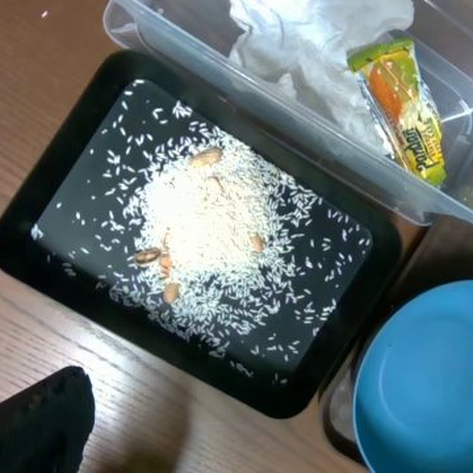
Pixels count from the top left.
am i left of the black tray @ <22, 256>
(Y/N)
N.
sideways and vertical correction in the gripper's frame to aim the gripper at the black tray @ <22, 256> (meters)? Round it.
Left by 0.21 m and down by 0.09 m.
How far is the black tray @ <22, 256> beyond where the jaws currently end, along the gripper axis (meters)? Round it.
About 0.22 m.
